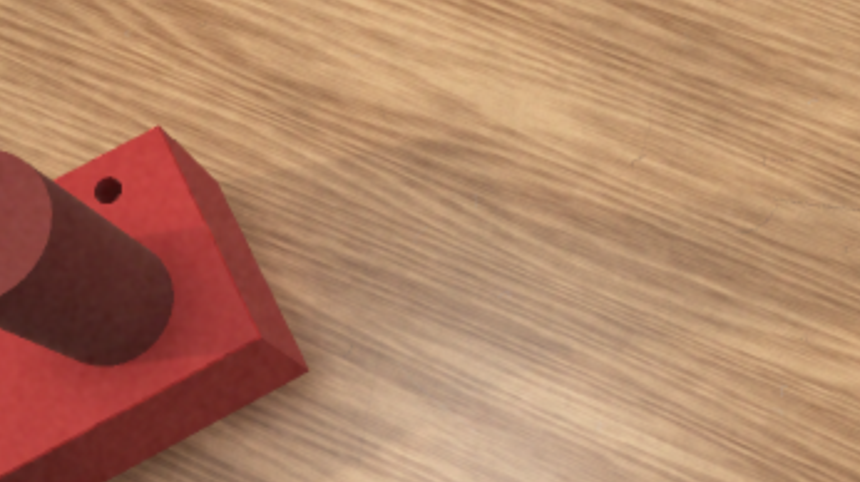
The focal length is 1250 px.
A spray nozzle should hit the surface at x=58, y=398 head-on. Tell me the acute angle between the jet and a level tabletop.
90 deg
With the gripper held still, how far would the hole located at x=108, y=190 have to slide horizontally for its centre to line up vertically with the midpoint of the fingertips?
0.11 m
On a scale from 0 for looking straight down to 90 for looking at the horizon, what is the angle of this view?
18 deg
